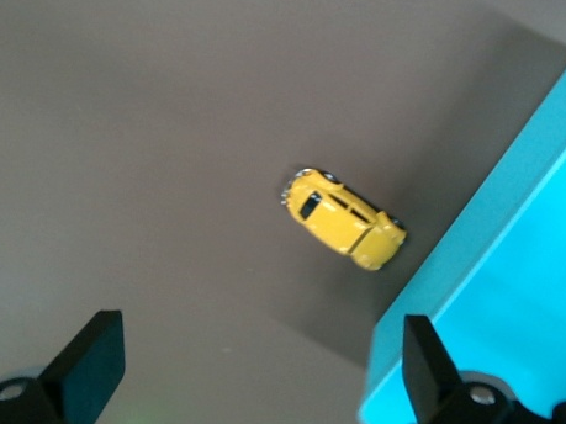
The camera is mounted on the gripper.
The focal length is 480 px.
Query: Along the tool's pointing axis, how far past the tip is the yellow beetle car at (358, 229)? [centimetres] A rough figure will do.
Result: Around 22 centimetres.
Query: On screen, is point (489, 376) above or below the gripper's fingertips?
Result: Below.
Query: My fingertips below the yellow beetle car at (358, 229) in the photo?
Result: Yes.
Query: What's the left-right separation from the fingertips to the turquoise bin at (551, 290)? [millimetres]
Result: Right: 233 millimetres.
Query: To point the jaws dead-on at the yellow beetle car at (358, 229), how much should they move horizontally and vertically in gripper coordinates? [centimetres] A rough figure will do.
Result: Right: 6 centimetres / down: 3 centimetres.
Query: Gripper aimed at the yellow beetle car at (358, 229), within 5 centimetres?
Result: No.
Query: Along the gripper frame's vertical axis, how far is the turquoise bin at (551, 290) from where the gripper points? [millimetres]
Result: Down: 90 millimetres.
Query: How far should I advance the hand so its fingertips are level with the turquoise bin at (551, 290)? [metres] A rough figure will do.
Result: Around 0.24 metres.
